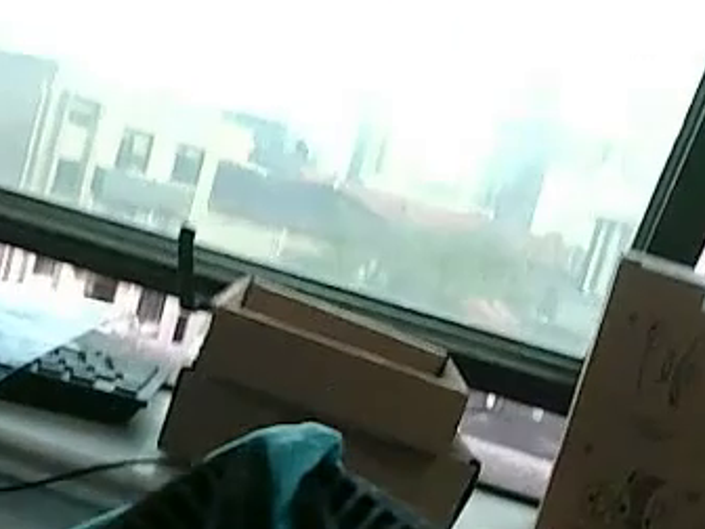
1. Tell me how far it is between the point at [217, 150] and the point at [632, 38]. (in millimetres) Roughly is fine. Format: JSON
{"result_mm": 405}
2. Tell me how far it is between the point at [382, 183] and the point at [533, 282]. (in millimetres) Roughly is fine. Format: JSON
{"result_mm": 175}
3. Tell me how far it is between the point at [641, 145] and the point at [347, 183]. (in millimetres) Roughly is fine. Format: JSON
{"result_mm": 279}
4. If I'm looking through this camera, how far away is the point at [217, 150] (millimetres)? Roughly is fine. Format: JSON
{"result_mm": 940}
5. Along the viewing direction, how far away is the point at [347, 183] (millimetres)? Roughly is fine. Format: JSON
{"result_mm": 930}
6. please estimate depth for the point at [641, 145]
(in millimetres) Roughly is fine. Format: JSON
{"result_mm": 895}
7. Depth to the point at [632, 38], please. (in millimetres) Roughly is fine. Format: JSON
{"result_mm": 882}
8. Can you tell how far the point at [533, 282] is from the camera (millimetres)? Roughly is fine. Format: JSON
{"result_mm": 916}
